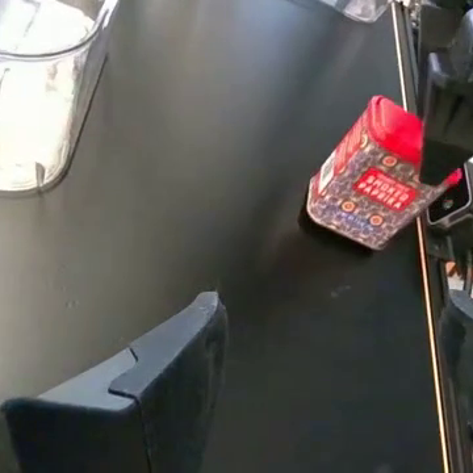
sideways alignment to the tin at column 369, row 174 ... Right: 3.5 cm
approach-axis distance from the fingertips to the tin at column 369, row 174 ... 15.4 cm
